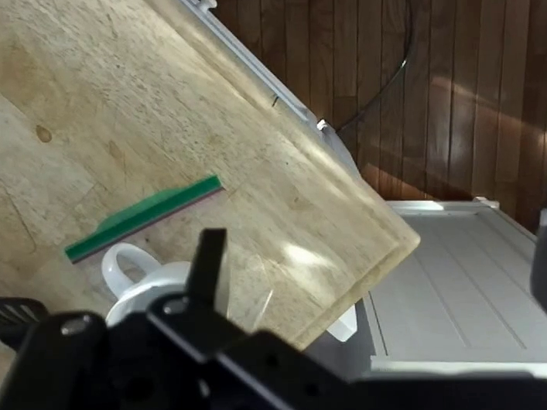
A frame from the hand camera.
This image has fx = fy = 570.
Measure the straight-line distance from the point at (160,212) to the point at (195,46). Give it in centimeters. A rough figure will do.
~16 cm

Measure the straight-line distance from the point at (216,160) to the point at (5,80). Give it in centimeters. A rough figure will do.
~21 cm

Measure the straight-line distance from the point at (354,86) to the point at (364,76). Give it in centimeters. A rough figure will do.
~3 cm

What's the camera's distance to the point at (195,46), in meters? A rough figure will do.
~0.50 m

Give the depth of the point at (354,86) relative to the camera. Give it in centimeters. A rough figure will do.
~141 cm

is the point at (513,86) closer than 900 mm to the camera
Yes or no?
no

